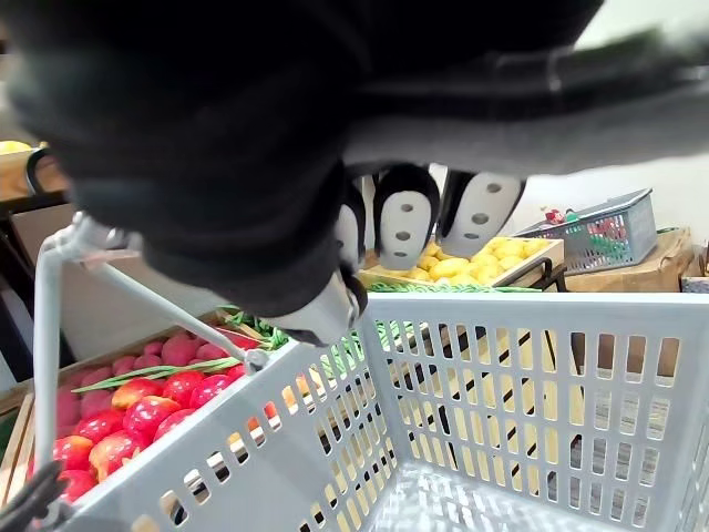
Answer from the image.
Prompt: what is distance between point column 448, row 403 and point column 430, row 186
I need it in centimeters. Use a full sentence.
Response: Point column 448, row 403 and point column 430, row 186 are 25.0 cm apart.

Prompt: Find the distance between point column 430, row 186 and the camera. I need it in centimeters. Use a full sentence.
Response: Judging by eye, point column 430, row 186 is 8.9 cm from the camera.

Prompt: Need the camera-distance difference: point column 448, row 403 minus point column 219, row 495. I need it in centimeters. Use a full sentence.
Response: Point column 448, row 403 is more remote from the camera than point column 219, row 495 by 8.7 cm.

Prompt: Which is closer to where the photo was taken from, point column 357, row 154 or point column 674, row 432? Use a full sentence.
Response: Comparing how far point column 357, row 154 and point column 674, row 432 are from the camera, the nearer is point column 357, row 154.

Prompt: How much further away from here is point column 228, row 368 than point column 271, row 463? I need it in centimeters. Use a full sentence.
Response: Depth-wise, point column 228, row 368 exceeds point column 271, row 463 by 33.8 cm.

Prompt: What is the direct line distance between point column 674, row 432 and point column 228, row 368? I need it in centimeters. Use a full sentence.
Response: Measured in 3D, the distance from point column 674, row 432 to point column 228, row 368 is 54.8 cm.

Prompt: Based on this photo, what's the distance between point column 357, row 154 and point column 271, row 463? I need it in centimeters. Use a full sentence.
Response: The actual distance between point column 357, row 154 and point column 271, row 463 is close to 23.1 cm.

